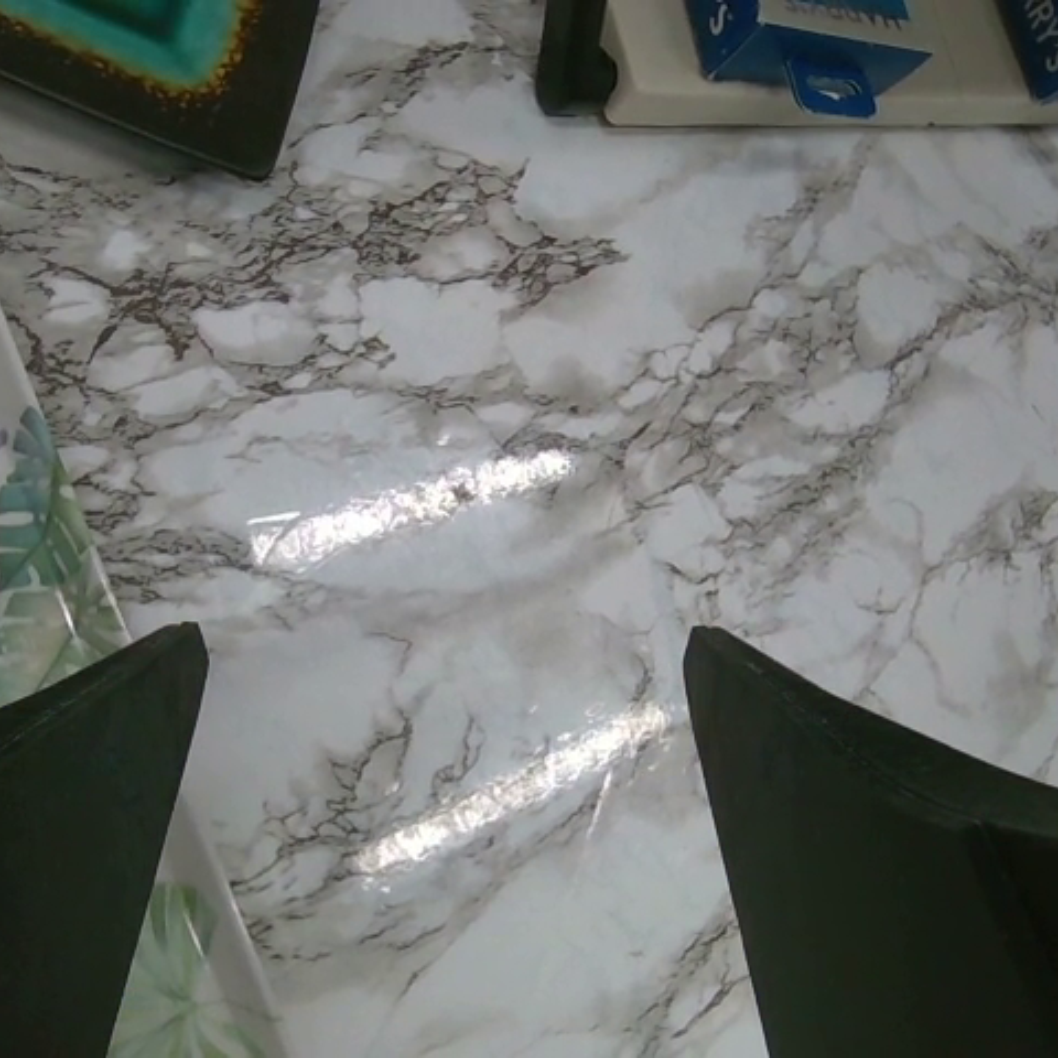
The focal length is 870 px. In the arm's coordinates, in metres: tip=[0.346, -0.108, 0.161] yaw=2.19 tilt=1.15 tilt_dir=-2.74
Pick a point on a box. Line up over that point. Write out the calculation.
Box: pixel (838, 54)
Going straight down, the gripper lands at: (262, 687)
Error right in the picture ≈ 0.215 m
Error up in the picture ≈ 0.269 m
Picture right, in the arm's axes = (cos(yaw), sin(yaw)) = (cos(2.19), sin(2.19)) = (-0.580, 0.814)
Picture up, in the arm's axes = (-sin(yaw), cos(yaw)) = (-0.814, -0.580)
Move = error right × picture right + error up × picture up = 0.215 × (-0.580, 0.814) + 0.269 × (-0.814, -0.580) = (-0.344, 0.019) m
New position = tip + move = (0.346, -0.108) + (-0.344, 0.019) = (0.002, -0.089) m
Length of the move = √((-0.344)² + 0.019²) = 0.345 m
Already lined up (within 0.02 m)? 0.345 ≥ 0.02, so no
